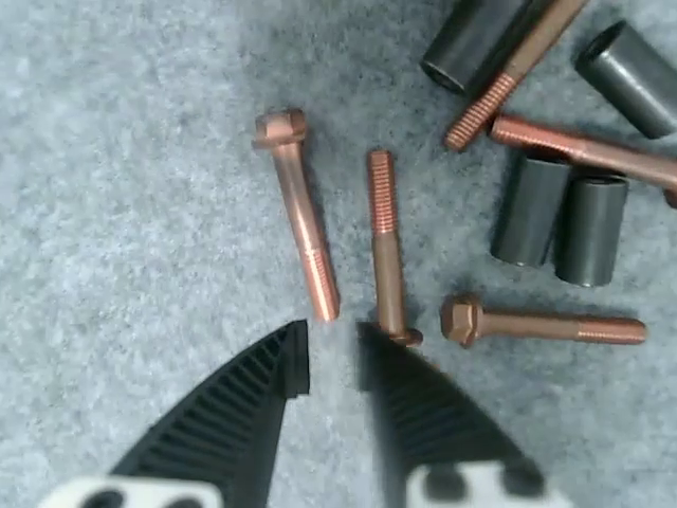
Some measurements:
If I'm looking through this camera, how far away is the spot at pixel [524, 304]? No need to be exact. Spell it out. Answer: eighteen centimetres
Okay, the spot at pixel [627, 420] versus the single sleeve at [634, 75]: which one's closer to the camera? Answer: the single sleeve at [634, 75]
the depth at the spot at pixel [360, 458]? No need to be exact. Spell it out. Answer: twenty centimetres
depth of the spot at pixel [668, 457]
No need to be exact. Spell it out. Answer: twenty centimetres
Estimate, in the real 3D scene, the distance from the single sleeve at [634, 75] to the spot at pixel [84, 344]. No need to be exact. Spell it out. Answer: twenty-one centimetres
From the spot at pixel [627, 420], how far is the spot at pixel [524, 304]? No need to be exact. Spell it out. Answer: seven centimetres
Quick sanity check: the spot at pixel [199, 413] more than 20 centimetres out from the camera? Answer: no
